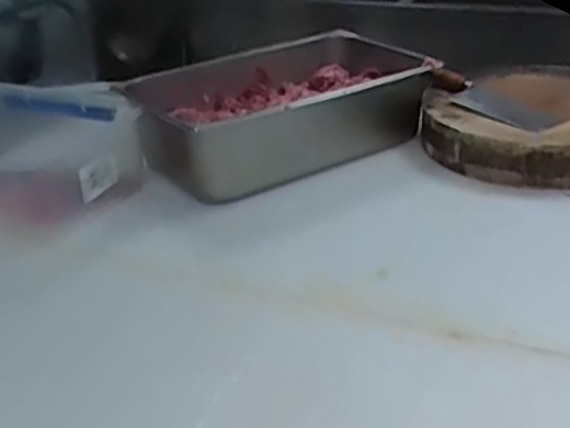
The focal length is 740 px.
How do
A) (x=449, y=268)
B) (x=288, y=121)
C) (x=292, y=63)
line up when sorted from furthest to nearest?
(x=292, y=63), (x=288, y=121), (x=449, y=268)

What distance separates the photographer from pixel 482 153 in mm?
1160

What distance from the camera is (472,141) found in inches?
45.82

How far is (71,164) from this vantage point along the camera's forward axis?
3.620 ft

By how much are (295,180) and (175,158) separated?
19.8cm

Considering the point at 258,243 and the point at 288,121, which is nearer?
the point at 258,243

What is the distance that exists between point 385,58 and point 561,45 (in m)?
0.796

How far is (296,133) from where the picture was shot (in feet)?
3.961

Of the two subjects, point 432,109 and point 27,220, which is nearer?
point 27,220

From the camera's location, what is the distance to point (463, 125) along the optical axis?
118.5cm

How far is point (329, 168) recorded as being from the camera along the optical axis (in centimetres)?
125.6

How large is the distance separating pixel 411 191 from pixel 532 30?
3.553ft

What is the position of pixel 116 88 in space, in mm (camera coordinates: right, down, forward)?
(-288, -215, 1286)

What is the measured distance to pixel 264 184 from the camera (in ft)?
3.990

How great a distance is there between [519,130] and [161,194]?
1.892 feet

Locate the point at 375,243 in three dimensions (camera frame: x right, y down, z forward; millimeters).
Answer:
(127, 41, 1035)

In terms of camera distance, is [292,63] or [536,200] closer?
[536,200]

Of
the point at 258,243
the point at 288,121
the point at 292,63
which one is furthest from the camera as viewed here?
the point at 292,63

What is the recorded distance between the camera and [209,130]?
1.114 m

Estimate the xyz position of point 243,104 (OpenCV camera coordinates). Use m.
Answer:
(-0.079, -0.210, 1.430)

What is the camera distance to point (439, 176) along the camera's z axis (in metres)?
1.208

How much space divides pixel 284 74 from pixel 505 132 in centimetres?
51.0

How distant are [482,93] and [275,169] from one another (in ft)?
1.278
